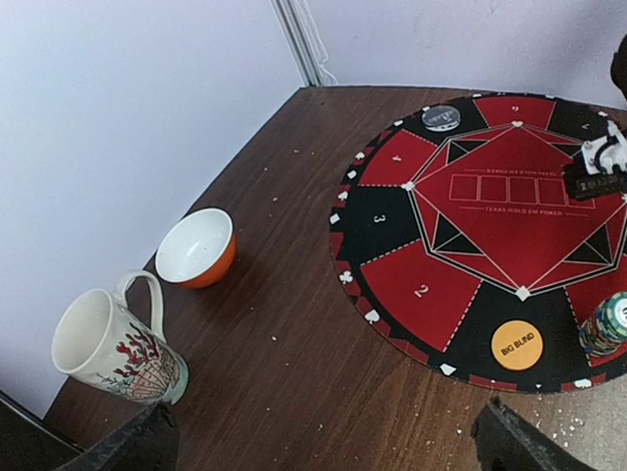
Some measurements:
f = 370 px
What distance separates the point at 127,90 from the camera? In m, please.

0.473 m.

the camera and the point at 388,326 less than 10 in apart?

No.

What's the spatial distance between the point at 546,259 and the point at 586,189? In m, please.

They're about 0.122 m apart.

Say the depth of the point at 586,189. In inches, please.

8.9 in.

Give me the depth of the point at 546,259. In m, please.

The depth is 0.328 m.

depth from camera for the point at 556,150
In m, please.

It's about 0.414 m away.

